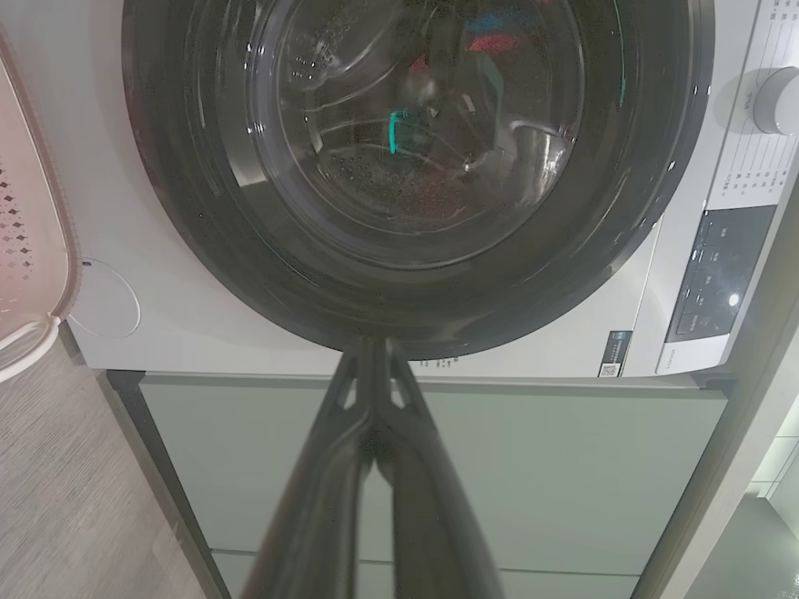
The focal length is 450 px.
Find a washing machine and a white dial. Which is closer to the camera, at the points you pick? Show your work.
Washing machine: pixel (473, 164), depth ≈ 46.0 cm
White dial: pixel (793, 94), depth ≈ 37.2 cm
Comparison: 37.2 < 46.0
Closer to the camera: white dial
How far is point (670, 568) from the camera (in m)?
0.705
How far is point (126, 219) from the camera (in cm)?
50.1
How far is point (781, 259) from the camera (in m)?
0.484
